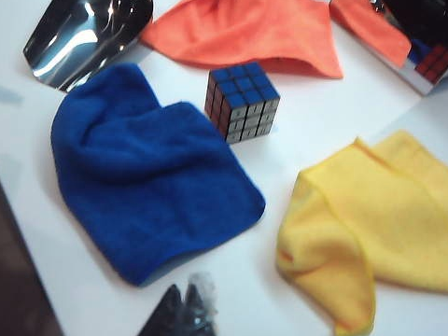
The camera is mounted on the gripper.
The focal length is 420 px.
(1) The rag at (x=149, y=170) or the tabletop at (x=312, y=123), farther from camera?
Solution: That would be the tabletop.
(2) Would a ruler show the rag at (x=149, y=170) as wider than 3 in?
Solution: Yes
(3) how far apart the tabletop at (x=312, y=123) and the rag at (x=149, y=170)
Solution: The distance is about 20.4 cm.
